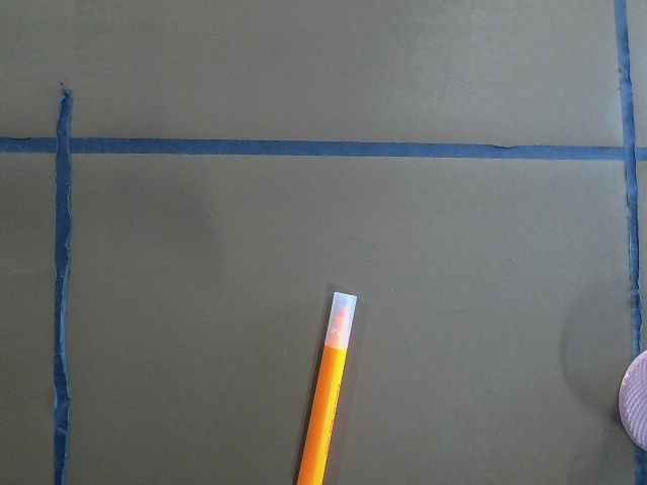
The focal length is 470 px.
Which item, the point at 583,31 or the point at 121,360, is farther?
the point at 583,31

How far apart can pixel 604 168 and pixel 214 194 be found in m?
0.284

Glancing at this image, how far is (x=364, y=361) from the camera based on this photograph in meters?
0.320

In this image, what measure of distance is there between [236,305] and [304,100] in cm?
14.7

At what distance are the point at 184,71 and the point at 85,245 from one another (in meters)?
0.131

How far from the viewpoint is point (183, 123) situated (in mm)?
312

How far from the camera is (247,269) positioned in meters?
0.313

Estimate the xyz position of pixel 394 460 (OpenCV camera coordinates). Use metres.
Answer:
(0.048, 0.146, 0.320)

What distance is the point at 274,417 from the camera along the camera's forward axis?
0.311 m

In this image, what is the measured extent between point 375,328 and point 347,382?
41 millimetres

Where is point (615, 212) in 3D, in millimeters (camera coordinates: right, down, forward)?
(216, -24, 348)

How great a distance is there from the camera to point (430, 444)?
0.323m

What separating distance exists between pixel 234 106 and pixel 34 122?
127mm

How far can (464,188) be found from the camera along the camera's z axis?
0.335 m

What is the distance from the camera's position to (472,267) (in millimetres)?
333

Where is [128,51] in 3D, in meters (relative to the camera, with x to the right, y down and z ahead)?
(-0.129, -0.128, 0.310)

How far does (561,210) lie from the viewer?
1.125 ft

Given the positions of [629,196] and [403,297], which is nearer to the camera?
[403,297]

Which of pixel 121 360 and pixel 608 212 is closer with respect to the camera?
pixel 121 360

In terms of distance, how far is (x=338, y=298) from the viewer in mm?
318

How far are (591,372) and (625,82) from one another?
0.219m
